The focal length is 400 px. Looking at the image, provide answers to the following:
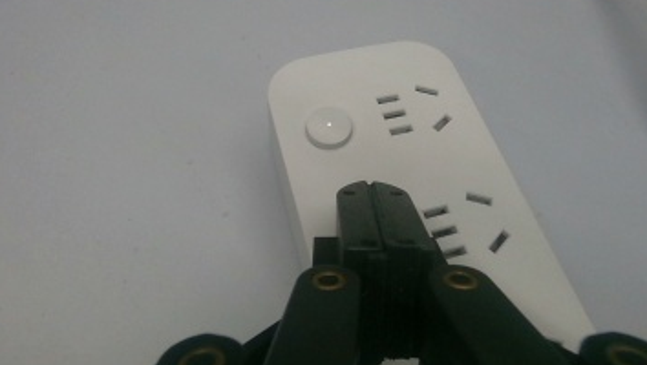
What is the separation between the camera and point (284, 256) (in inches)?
5.62

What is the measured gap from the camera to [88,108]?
16.8 cm

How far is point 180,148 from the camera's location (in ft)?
0.528

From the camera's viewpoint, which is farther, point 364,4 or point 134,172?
point 364,4

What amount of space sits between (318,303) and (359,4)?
183mm

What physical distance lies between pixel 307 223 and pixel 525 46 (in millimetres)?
162

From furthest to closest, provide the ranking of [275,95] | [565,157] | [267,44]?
1. [267,44]
2. [565,157]
3. [275,95]

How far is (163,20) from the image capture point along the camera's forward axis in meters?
0.194

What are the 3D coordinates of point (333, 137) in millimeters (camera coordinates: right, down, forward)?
(3, -15, 131)

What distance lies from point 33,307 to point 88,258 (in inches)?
0.85

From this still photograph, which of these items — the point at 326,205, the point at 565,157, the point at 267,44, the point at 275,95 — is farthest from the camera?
the point at 267,44

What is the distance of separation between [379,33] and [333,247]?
0.145 metres

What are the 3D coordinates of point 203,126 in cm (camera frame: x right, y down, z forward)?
(-5.0, -2.3, 16.7)

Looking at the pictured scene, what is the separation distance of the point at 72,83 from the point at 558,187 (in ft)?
0.695

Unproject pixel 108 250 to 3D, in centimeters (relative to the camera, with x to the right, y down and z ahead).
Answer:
(-7.6, 2.4, 13.9)

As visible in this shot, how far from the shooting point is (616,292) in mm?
143

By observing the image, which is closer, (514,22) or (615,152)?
(615,152)

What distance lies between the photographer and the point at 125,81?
175 millimetres

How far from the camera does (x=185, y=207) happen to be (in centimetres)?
14.9

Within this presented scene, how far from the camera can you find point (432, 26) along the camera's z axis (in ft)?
0.667

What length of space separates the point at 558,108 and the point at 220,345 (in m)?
0.184

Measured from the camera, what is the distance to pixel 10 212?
144mm

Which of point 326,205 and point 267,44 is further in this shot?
point 267,44
